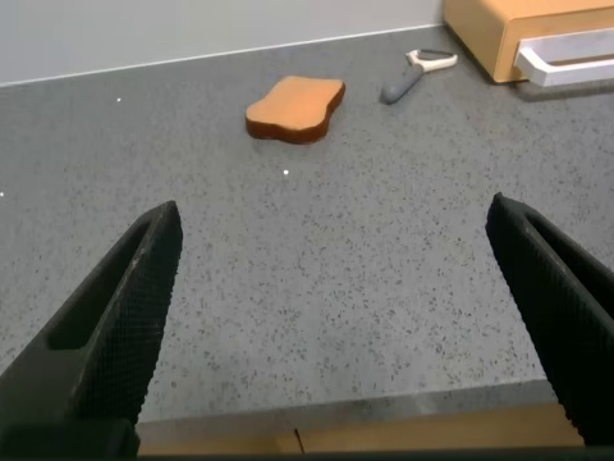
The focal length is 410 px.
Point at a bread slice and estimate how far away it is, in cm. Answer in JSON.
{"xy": [288, 117], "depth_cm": 45.6}
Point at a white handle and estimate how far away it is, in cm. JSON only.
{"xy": [589, 44], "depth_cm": 45.6}
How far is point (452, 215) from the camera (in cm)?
35.6
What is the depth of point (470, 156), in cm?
40.9
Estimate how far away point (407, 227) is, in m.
0.353
